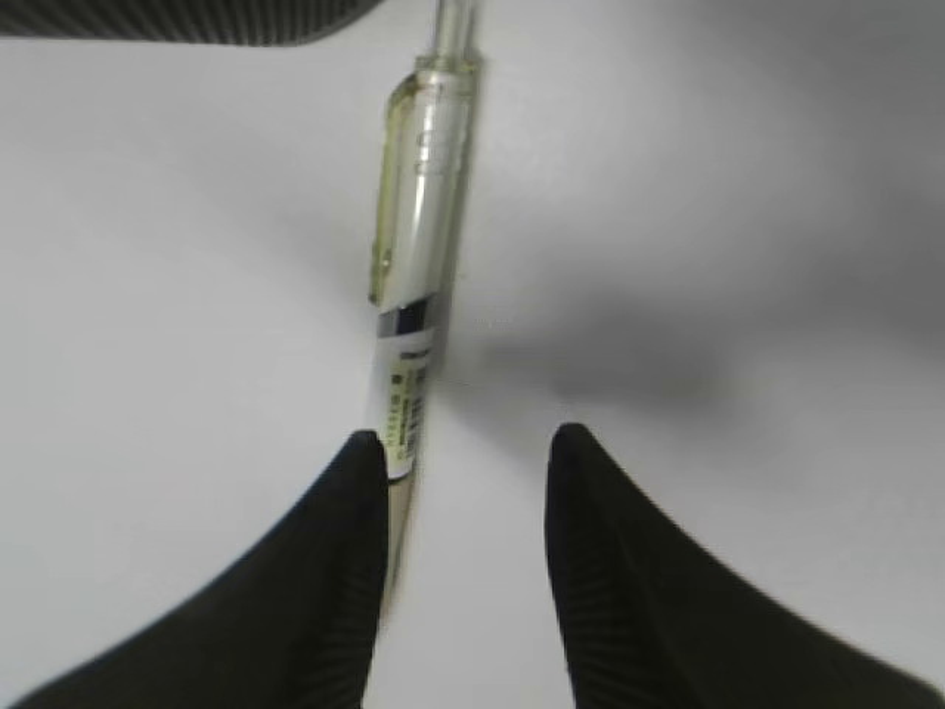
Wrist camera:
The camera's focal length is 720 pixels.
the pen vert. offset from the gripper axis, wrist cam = 0.026 m up
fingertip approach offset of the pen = 0.024 m
